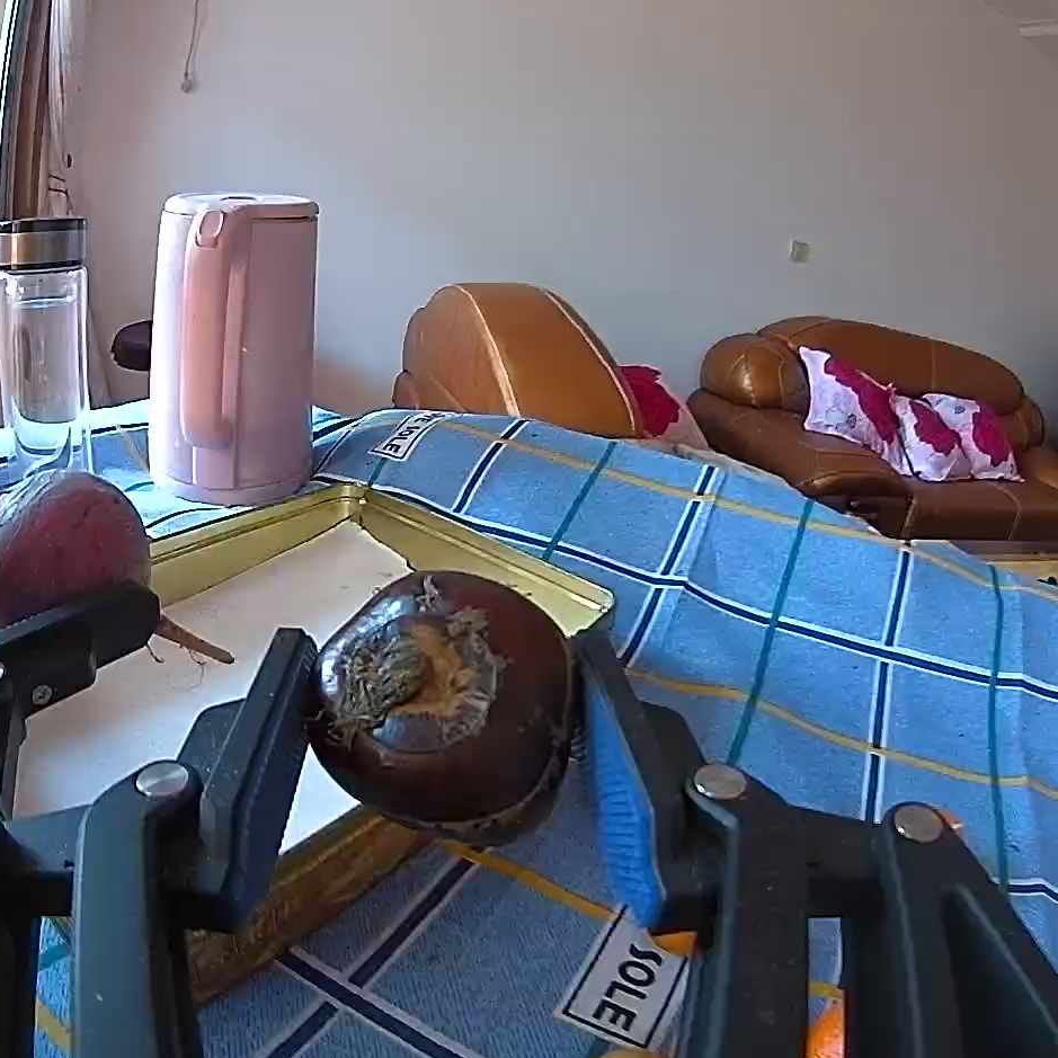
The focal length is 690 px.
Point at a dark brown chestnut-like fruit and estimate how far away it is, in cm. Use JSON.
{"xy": [442, 707], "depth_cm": 9.6}
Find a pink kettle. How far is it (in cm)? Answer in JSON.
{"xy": [236, 259], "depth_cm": 41.9}
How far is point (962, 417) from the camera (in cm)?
225.4
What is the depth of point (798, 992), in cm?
4.0
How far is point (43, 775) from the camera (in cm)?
22.9
